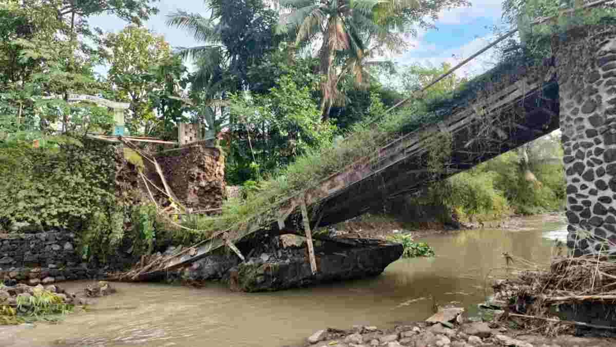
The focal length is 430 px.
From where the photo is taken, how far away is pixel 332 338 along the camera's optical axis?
5.84 meters

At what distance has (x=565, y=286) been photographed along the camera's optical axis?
225 inches

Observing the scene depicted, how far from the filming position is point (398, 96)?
23.6m

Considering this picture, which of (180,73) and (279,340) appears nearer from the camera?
(279,340)

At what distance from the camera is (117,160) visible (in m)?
11.8

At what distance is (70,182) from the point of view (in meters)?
10.9

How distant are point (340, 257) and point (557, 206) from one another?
28.7m

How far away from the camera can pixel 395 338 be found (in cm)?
543

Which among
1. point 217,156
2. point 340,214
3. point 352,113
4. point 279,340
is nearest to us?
point 279,340

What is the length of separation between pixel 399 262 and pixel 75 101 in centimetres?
1084

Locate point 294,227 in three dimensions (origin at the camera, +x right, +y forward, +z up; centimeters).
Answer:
(-30, 981, -124)

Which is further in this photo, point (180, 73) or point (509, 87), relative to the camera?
point (180, 73)

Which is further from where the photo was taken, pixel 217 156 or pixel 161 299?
pixel 217 156

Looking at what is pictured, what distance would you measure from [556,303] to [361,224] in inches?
596

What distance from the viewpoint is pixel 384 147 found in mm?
8180

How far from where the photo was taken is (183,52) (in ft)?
69.5

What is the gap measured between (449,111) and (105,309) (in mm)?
7287

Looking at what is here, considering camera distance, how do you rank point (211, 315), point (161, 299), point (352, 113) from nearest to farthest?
point (211, 315) → point (161, 299) → point (352, 113)

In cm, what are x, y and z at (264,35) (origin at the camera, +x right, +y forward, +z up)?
(-206, 2009, 648)

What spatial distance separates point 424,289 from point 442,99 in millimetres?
4240

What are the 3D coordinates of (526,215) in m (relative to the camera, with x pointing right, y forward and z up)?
(15.30, 30.00, -2.95)

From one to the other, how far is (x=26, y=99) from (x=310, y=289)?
9.60 metres

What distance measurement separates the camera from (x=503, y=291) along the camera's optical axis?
8.23 m
